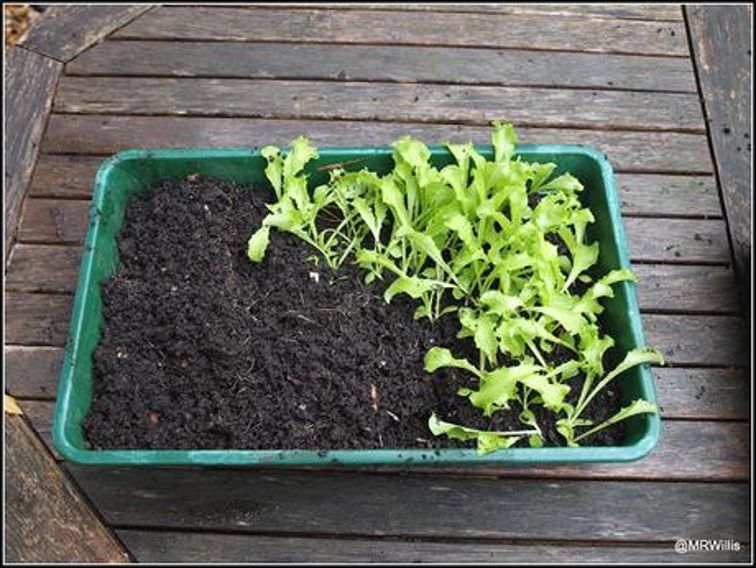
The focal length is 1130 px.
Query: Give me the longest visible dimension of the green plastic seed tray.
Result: Along its longest axis, the green plastic seed tray measures 15 in.
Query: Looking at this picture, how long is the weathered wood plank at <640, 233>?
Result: In the real world, the longest dimension of the weathered wood plank at <640, 233> is about 21 in.
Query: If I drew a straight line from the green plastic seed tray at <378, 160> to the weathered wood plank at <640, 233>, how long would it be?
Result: The straight-line distance between the green plastic seed tray at <378, 160> and the weathered wood plank at <640, 233> is 8 in.
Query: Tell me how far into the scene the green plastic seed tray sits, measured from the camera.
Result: The green plastic seed tray sits 30 in from the camera.
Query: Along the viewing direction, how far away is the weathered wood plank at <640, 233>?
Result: The camera's distance to the weathered wood plank at <640, 233> comes out to 33 in.
